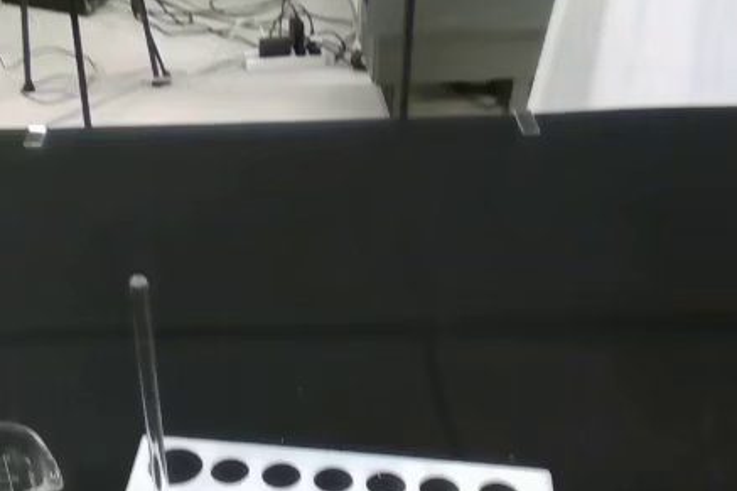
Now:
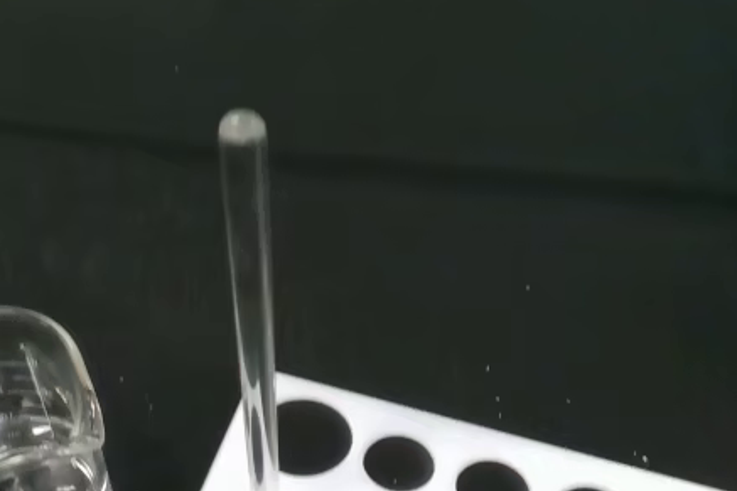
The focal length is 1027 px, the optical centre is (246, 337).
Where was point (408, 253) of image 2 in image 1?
[225, 382]
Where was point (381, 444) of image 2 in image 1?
[220, 464]
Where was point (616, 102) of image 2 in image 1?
[342, 277]
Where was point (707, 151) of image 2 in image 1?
[399, 300]
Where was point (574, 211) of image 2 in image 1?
[324, 344]
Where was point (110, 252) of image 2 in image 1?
[28, 407]
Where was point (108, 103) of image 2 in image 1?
[8, 315]
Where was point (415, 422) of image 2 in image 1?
[237, 450]
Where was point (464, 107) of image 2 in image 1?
[248, 290]
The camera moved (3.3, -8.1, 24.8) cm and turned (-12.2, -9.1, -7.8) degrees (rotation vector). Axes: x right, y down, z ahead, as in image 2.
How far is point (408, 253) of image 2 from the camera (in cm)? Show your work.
Match in image 1: (225, 382)
Lens distortion: small
Corrected for the turn = (225, 382) rotated by (12.2, 9.1, 7.8) degrees = (399, 169)
Disparity in y = 169 - 253 = -84 px
Pixels from centre = 169 - 337 = -168 px
Depth = (focal length * move down - pixels from centre * move ahead) / disparity = (1027 * (-8.1) - (-168) * 24.8) / (-84) = (-8318.7 - (-4166.4)) / (-84) = -4152.3 / (-84) = 49.4 cm
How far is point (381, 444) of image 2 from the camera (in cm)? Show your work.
Match in image 1: (220, 464)
Lens distortion: small
Corrected for the turn = (220, 464) rotated by (12.2, 9.1, 7.8) degrees = (382, 251)
Disparity in y = 251 - 444 = -193 px
Pixels from centre = 251 - 337 = -86 px
Depth = (focal length * move down - pixels from centre * move ahead) / disparity = (1027 * (-8.1) - (-86) * 24.8) / (-193) = (-8318.7 - (-2132.8)) / (-193) = -6185.9 / (-193) = 32.1 cm
